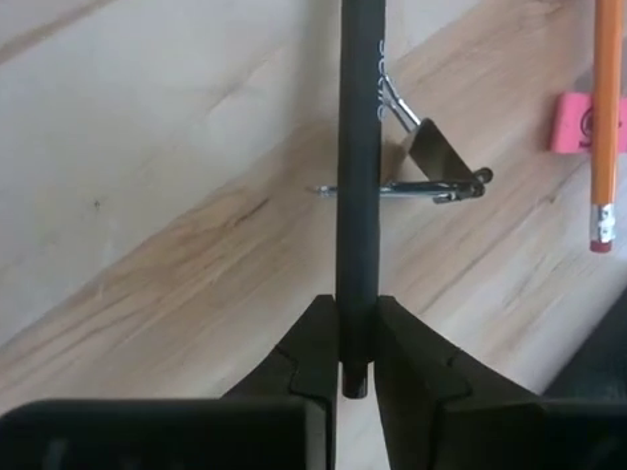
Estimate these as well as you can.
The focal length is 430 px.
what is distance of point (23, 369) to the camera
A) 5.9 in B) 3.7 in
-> B) 3.7 in
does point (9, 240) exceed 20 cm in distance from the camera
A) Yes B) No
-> B) No
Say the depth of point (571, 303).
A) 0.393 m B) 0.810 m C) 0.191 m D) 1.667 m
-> C) 0.191 m
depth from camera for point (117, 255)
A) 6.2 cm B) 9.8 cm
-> B) 9.8 cm
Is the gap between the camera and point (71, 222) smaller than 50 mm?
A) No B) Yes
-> A) No
